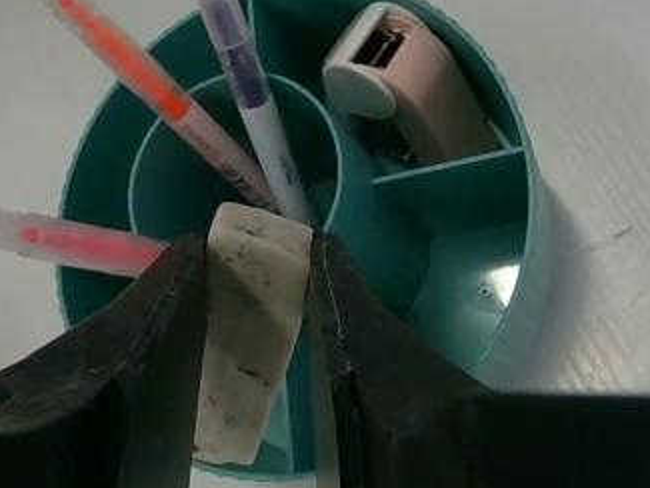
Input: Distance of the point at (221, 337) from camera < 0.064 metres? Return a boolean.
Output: False
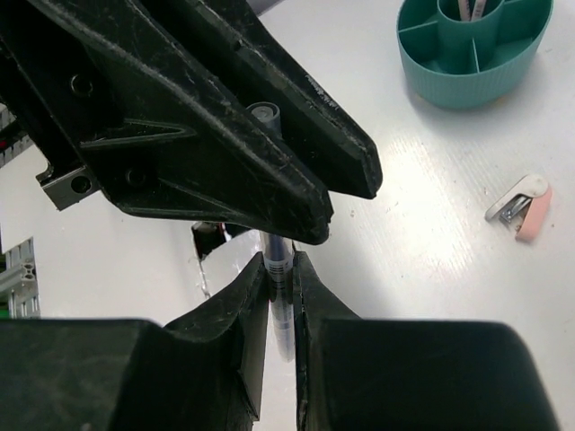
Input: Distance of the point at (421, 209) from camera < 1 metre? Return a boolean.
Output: True
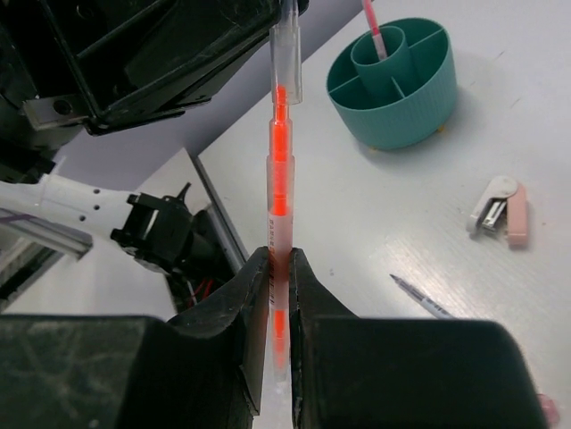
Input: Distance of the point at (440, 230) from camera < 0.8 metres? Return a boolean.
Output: True
